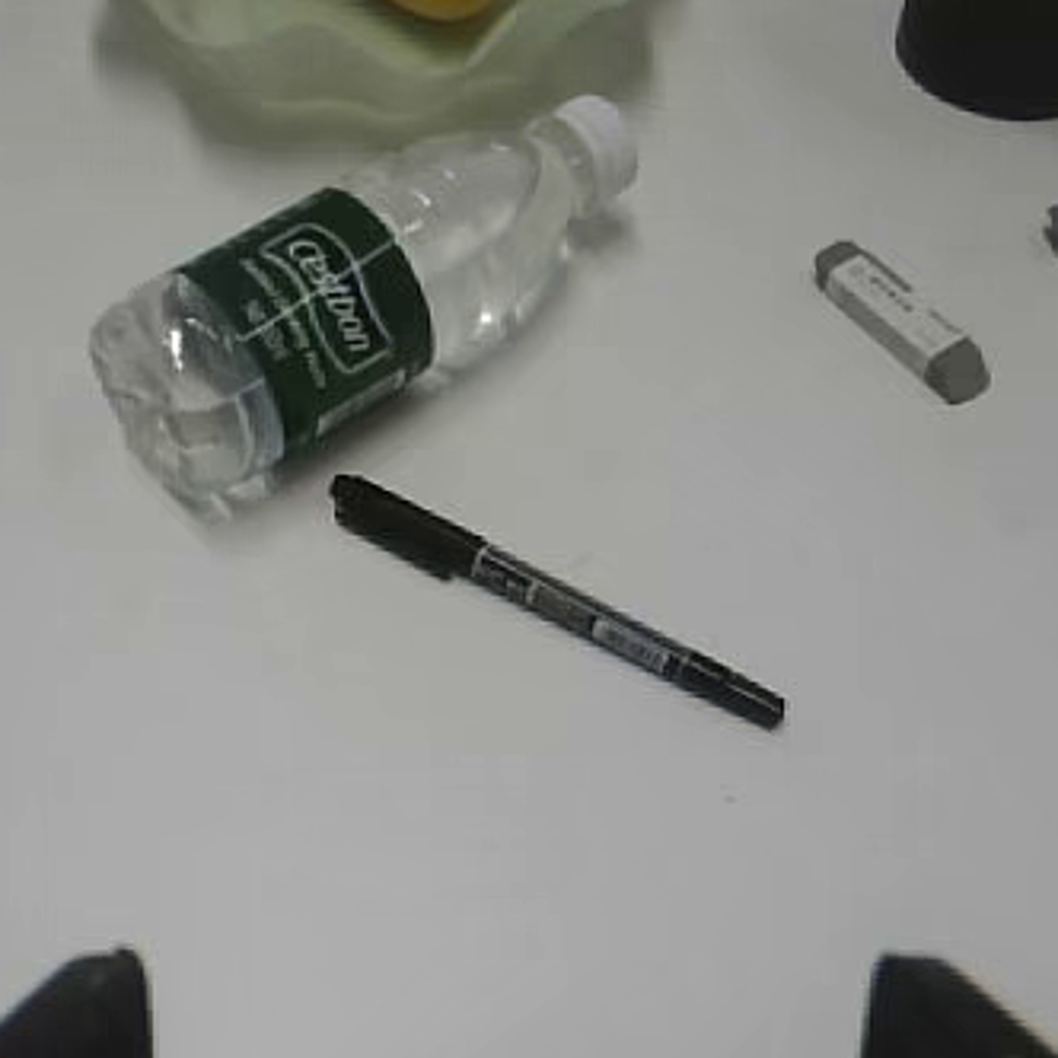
Operator: Compared with the bottle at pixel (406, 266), which side is the eraser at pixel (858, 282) on in the image, left or right? Answer in JSON.
Robot: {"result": "right"}
Operator: Considering only width, is the bottle too wide to pass between fingers opened to 4 cm? Answer in JSON.
Robot: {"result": true}
